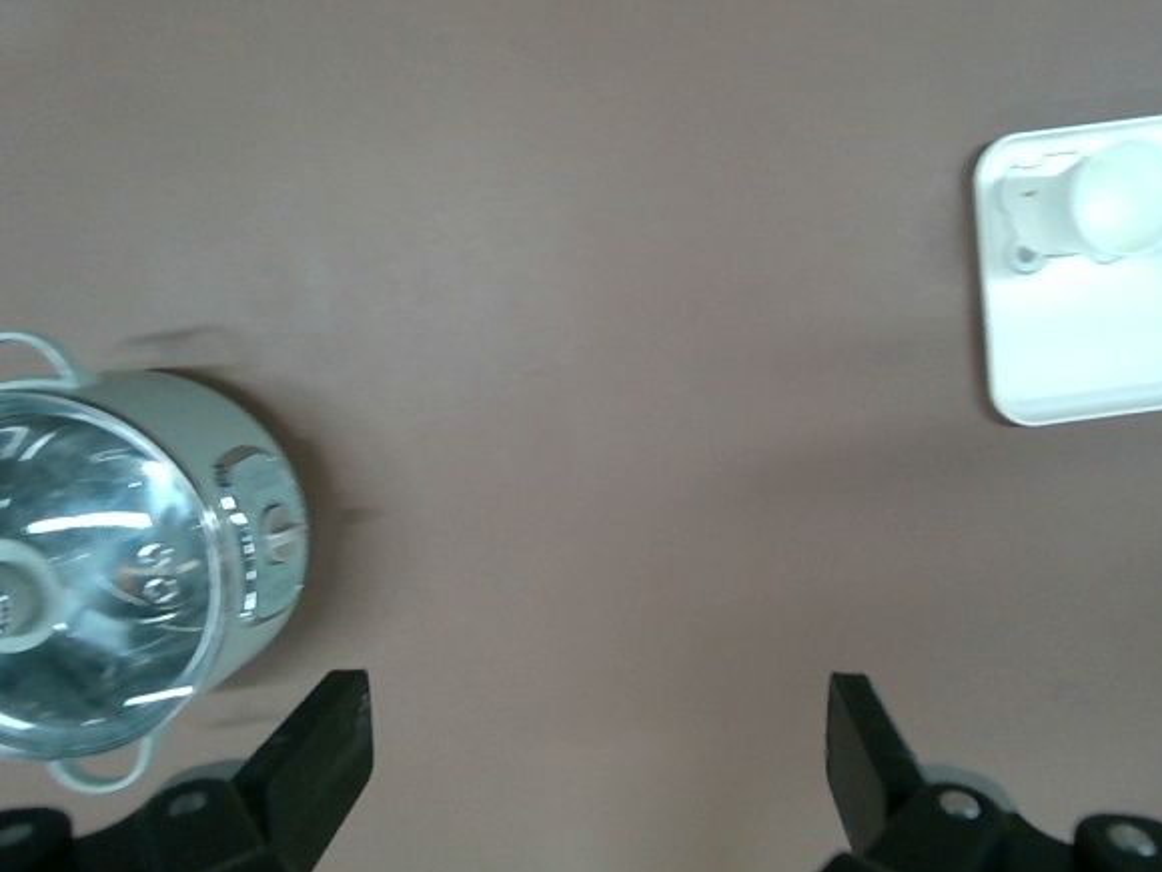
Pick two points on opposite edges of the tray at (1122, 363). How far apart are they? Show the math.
Physical span ≈ 22.2 cm
Edge pixels: (1118, 121), (1155, 410)
Apparent span = √((1155 − 1118)² + (410 − 121)²) = 291 px
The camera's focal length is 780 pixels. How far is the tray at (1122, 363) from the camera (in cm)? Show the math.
Distance from the camera = focal length × physical span ÷ apparent span = 780 × 22.2 ÷ 291 = 59.5 cm
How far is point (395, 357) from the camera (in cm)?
60.4
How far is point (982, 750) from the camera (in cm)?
64.4
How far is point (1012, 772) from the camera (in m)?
0.65
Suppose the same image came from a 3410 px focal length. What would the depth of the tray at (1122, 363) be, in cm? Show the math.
Distance from the camera = focal length × physical span ÷ apparent span = 3410 × 22.2 ÷ 291 = 260.1 cm
